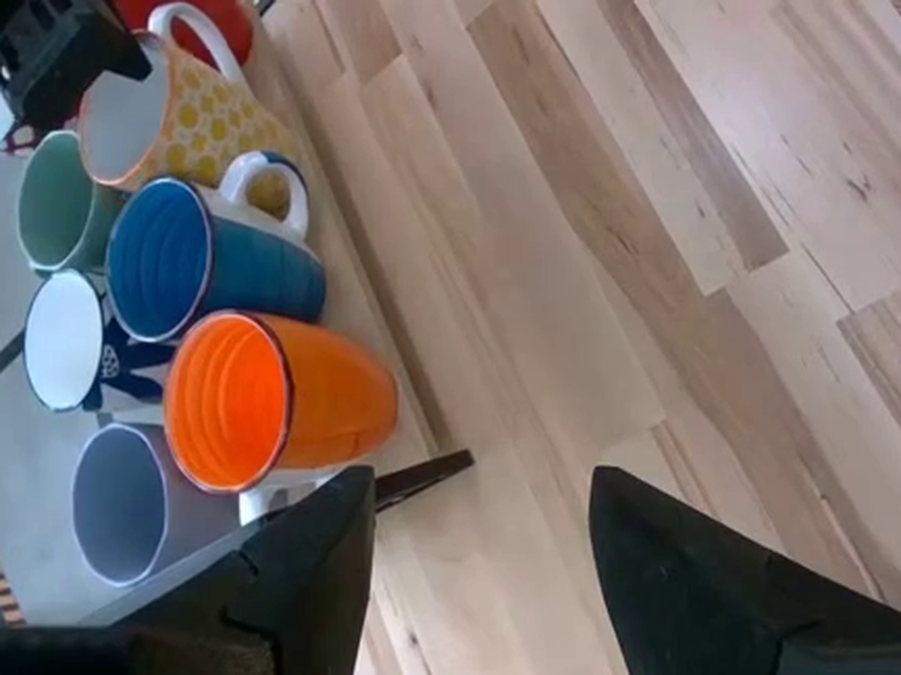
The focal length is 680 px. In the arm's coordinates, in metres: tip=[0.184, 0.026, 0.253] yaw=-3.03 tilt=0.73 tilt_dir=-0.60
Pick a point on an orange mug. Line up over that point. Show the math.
Orange mug: at (281, 398)
Where the gripper would land: (758, 464)
Error right in the picture ≈ -0.168 m
Error up in the picture ≈ 0.030 m
Picture right, in the arm's axes = (cos(yaw), sin(yaw)) = (cos(-3.03), sin(-3.03)) = (-0.994, -0.111)
Picture up, in the arm's axes = (-sin(yaw), cos(yaw)) = (0.111, -0.994)
Move = error right * picture right + error up * picture up = -0.168 * (-0.994, -0.111) + 0.030 * (0.111, -0.994) = (0.170, -0.011) m
Goal = tip + move = (0.184, 0.026) + (0.170, -0.011) = (0.354, 0.015) m
Length of the move = sqrt(0.170^2 + (-0.011)^2) = 0.170 m
Lined up to begin with (within 0.02 m)? 0.170 >= 0.02, so no
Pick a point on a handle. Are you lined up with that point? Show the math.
Handle: at (256, 163)
Where the gripper would land: (758, 464)
Error right in the picture ≈ -0.210 m
Error up in the picture ≈ 0.155 m
Picture right, in the arm's axes = (cos(yaw), sin(yaw)) = (cos(-3.03), sin(-3.03)) = (-0.994, -0.111)
Picture up, in the arm's axes = (-sin(yaw), cos(yaw)) = (0.111, -0.994)
Move = error right * picture right + error up * picture up = -0.210 * (-0.994, -0.111) + 0.155 * (0.111, -0.994) = (0.226, -0.131) m
Goal = tip + move = (0.184, 0.026) + (0.226, -0.131) = (0.410, -0.105) m
Length of the move = sqrt(0.226^2 + (-0.131)^2) = 0.261 m
Lined up (within 0.02 m)? 0.261 >= 0.02, so no
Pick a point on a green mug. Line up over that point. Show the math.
Green mug: at (67, 209)
Where the gripper would land: (758, 464)
Error right in the picture ≈ -0.373 m
Error up in the picture ≈ 0.161 m
Picture right, in the arm's axes = (cos(yaw), sin(yaw)) = (cos(-3.03), sin(-3.03)) = (-0.994, -0.111)
Picture up, in the arm's axes = (-sin(yaw), cos(yaw)) = (0.111, -0.994)
Move = error right * picture right + error up * picture up = -0.373 * (-0.994, -0.111) + 0.161 * (0.111, -0.994) = (0.389, -0.119) m
Goal = tip + move = (0.184, 0.026) + (0.389, -0.119) = (0.573, -0.093) m
Length of the move = sqrt(0.389^2 + (-0.119)^2) = 0.407 m
Lined up to begin with (within 0.02 m)? 0.407 >= 0.02, so no
